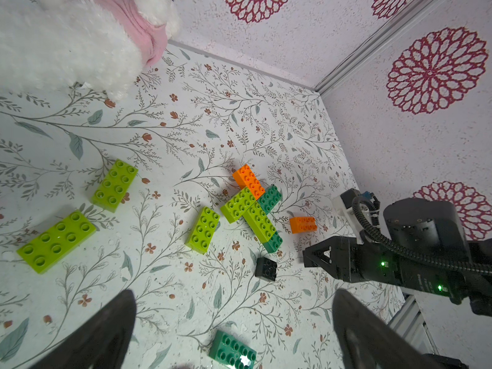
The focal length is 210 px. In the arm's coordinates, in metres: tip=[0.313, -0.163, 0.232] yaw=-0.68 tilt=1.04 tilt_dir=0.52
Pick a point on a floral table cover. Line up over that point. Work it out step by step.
Floral table cover: pixel (164, 127)
Where the gripper would land: (144, 294)
Offset right in the image ≈ -0.014 m (as if seen from straight overhead; perspective puts the point's pixel right of the landing spot)
Offset up in the image ≈ 0.255 m
Image right, in the arm's axes = (cos(yaw), sin(yaw)) = (cos(-0.68), sin(-0.68)) = (0.778, -0.629)
Image up, in the arm's axes = (-sin(yaw), cos(yaw)) = (0.629, 0.778)
Move = offset right × image right + offset up × image up = -0.014 × (0.778, -0.629) + 0.255 × (0.629, 0.778) = (0.150, 0.207) m
Target = tip + move = (0.313, -0.163) + (0.150, 0.207) = (0.463, 0.044) m
Length of the move = √(0.150² + 0.207²) = 0.256 m
Already lined up (within 0.02 m)? 0.256 ≥ 0.02, so no
